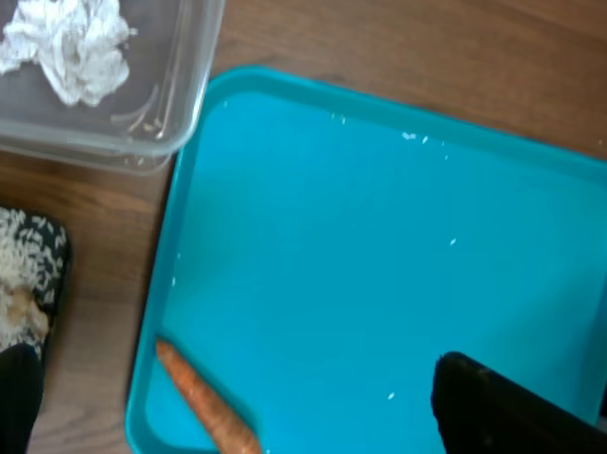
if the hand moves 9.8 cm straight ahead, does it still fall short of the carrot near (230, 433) yes
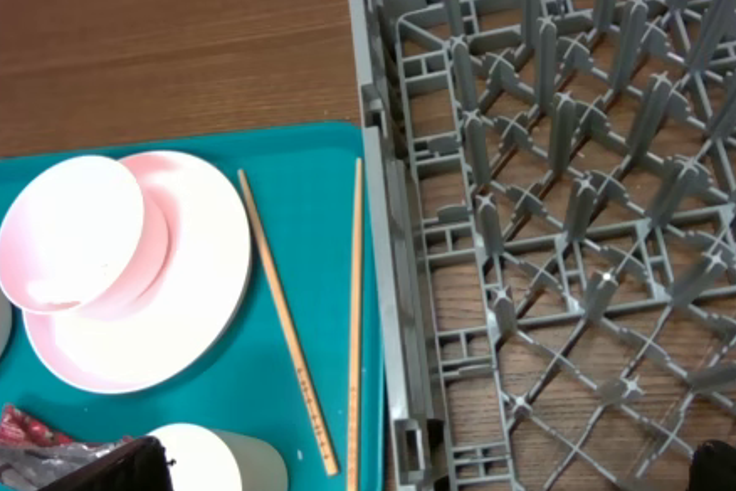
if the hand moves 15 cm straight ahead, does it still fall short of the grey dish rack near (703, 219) yes
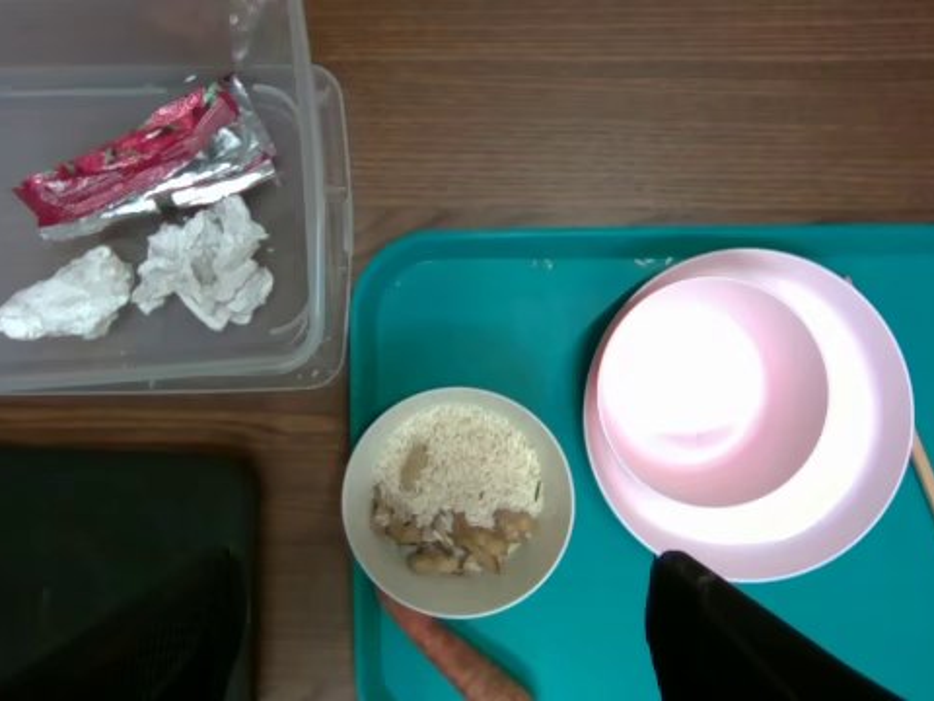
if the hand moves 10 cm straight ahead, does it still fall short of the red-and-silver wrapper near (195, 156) yes
